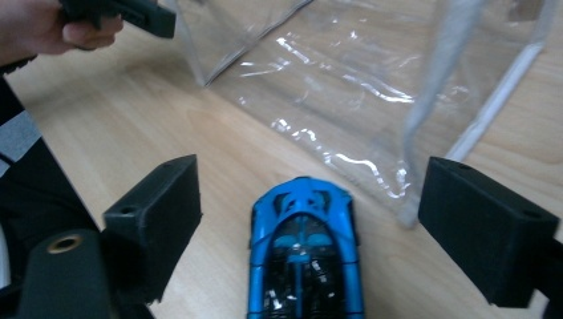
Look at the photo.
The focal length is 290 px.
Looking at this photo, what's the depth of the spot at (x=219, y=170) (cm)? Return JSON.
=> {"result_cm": 24.5}
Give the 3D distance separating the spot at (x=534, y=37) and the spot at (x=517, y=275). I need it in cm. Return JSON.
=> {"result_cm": 28.6}
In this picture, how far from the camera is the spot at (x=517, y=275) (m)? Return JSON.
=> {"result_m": 0.064}
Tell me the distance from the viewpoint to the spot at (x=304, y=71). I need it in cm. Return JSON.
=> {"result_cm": 29.2}
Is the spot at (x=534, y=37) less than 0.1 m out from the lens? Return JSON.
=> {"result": false}
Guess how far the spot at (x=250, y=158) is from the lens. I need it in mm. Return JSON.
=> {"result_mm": 245}
